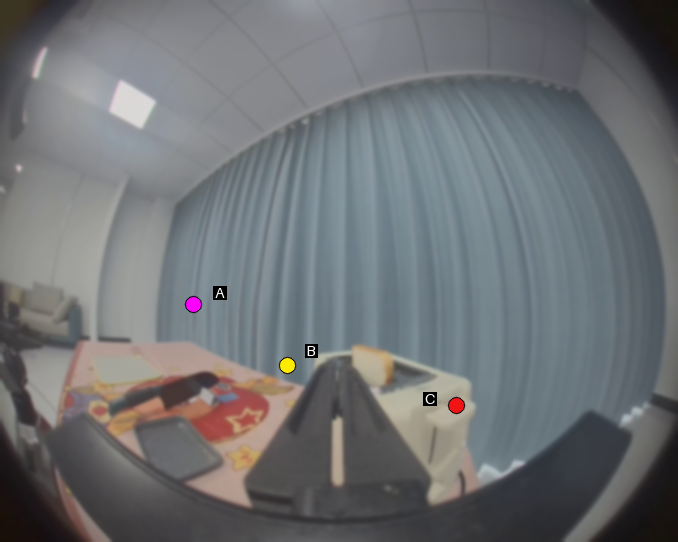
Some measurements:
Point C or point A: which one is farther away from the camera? Point A.
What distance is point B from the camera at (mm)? About 1034 mm.
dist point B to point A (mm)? About 1536 mm.
